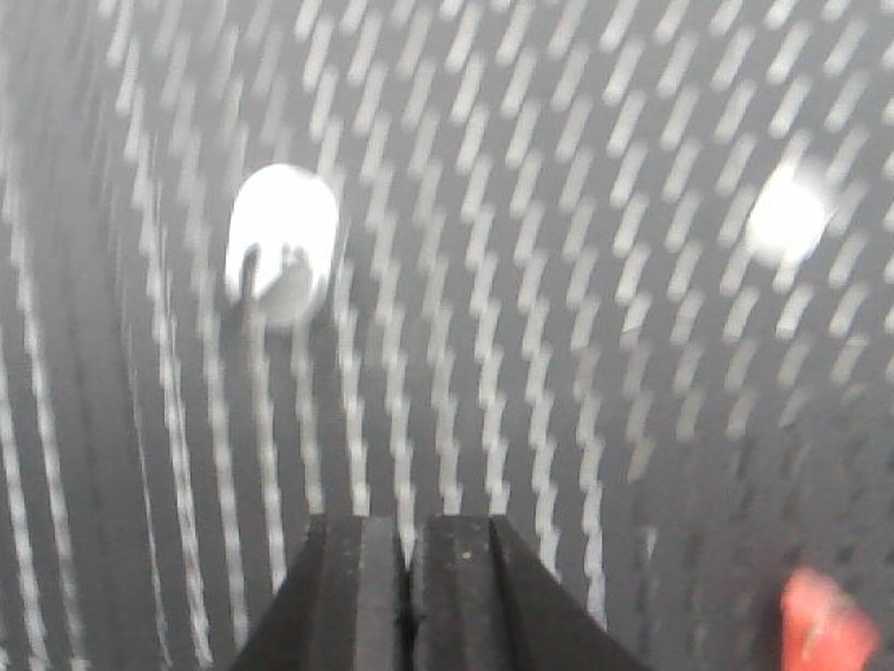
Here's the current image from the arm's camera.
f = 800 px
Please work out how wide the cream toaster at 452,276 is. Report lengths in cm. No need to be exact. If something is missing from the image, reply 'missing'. missing
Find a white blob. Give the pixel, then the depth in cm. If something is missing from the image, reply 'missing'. 281,244, 28 centimeters
